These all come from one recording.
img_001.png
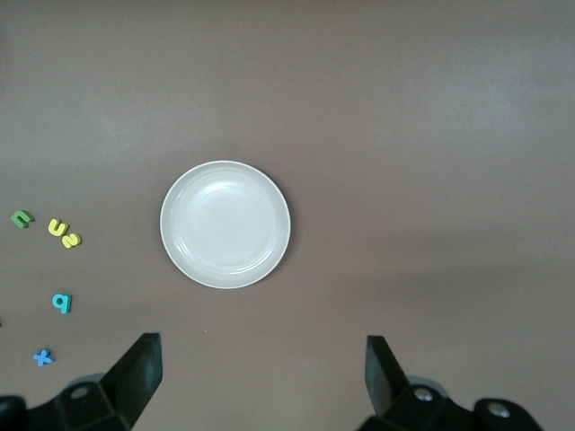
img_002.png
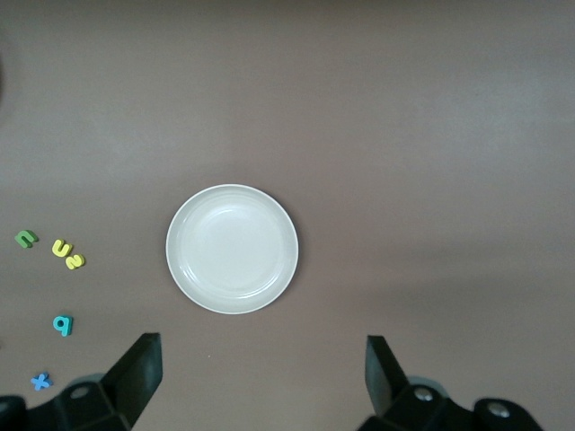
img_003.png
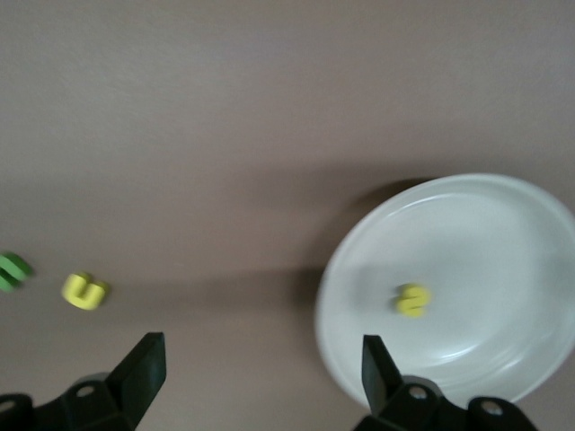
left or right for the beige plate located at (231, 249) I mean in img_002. Left.
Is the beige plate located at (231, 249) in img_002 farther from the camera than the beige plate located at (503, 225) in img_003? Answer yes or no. Yes.
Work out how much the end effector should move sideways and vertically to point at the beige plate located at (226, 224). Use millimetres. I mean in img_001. Left: 85 mm / up: 2 mm.
